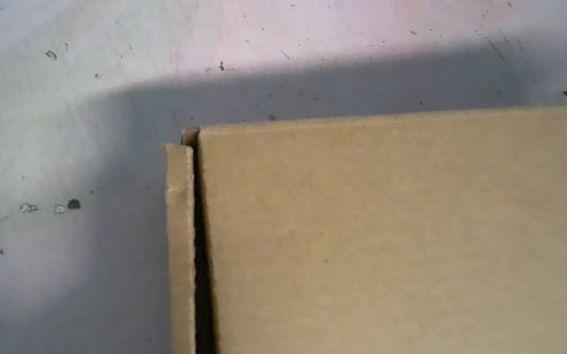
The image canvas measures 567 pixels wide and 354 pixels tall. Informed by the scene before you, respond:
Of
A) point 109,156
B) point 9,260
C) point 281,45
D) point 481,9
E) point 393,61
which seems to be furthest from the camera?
point 481,9

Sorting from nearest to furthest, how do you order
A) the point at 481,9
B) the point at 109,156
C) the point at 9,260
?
the point at 9,260 < the point at 109,156 < the point at 481,9

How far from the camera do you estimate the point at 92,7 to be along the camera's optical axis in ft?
0.407

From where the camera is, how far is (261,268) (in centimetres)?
9.2

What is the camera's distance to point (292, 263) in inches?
3.74

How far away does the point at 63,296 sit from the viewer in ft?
0.329

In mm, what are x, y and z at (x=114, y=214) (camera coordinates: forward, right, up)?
(113, -56, -12)

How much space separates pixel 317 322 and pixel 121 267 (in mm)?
63

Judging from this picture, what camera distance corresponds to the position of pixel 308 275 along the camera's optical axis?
0.096 metres

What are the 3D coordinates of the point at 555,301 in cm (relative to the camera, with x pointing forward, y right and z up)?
(12.0, 6.8, -3.2)

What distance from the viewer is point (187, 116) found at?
0.135m

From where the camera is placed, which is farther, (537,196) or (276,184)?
(537,196)

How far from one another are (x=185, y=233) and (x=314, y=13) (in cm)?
12.3

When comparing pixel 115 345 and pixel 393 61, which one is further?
pixel 393 61

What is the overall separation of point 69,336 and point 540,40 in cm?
27.2

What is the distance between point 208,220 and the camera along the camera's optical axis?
0.089 meters

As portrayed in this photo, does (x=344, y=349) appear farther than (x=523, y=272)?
No

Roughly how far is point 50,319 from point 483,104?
215 mm

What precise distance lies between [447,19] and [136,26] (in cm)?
15.7

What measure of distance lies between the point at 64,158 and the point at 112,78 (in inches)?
1.25

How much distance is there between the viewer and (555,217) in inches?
4.95

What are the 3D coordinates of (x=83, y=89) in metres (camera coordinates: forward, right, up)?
(0.117, -0.068, 0.028)

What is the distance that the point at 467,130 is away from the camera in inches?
4.82
